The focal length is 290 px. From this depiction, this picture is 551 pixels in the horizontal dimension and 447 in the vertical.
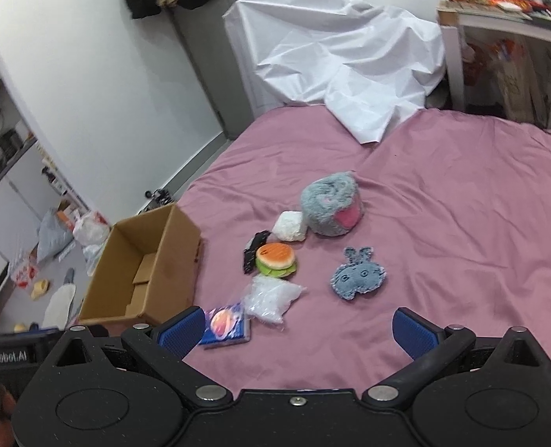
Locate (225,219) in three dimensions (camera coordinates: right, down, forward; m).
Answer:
(-0.086, -0.007, 0.499)

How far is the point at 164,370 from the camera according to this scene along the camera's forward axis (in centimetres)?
6.4

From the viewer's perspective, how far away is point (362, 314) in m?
0.29

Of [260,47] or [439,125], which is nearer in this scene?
[439,125]

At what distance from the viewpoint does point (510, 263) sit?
25.6 cm

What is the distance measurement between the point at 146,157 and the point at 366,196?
133.1 centimetres

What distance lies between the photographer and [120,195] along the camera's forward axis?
1354 mm

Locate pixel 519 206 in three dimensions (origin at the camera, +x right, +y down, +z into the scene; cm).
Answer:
(33.8, -3.0, 30.5)

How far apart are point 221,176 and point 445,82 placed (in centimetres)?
60.8

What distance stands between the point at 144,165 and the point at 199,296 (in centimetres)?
124.0

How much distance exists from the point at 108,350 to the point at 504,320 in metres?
0.32

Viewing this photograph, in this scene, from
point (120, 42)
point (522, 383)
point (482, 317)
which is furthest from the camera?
point (120, 42)

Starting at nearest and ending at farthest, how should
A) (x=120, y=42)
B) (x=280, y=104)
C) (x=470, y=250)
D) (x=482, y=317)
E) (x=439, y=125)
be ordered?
(x=482, y=317) < (x=470, y=250) < (x=439, y=125) < (x=280, y=104) < (x=120, y=42)

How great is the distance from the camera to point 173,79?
4.622 ft

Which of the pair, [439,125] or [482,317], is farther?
[439,125]

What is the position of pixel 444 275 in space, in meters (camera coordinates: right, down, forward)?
(0.178, 0.053, 0.269)

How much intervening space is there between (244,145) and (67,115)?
100.7 centimetres

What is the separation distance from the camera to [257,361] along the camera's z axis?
0.31 m

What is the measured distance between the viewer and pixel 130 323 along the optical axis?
317 mm

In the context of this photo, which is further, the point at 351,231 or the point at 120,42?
the point at 120,42

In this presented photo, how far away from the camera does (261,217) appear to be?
1.543ft

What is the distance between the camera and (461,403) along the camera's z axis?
43 millimetres

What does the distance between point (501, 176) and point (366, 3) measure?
0.73 metres
